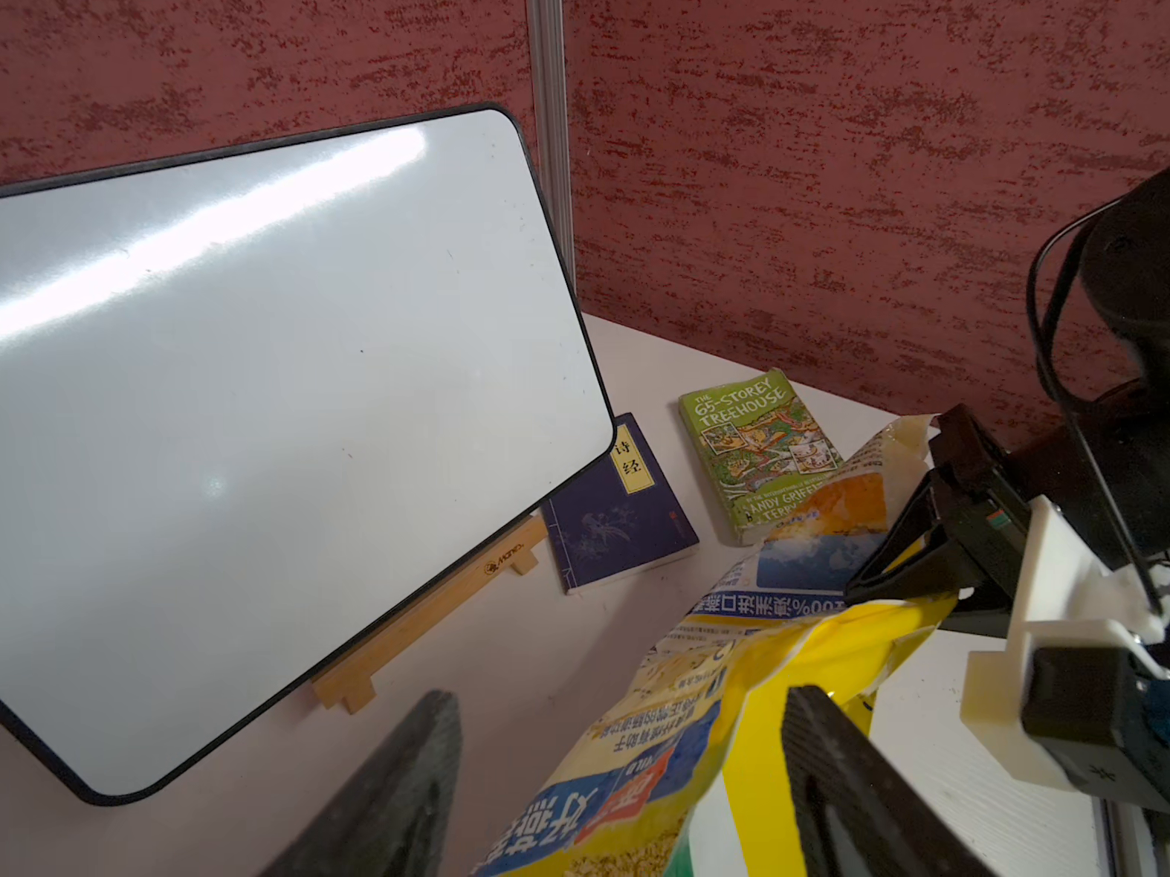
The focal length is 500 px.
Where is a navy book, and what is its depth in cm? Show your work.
Location: (620, 528)
Edge pixels: (550, 540), (665, 478)
Size in the image = sqrt((665 - 550)^2 + (540 - 478)^2) = 131 px
Actual size ≈ 13.2 cm
Depth = focal length * actual size / size in the image = 500 * 13.2 / 131 = 50.4 cm
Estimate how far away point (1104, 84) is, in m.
0.439
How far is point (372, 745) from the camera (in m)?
0.358
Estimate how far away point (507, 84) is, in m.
0.627
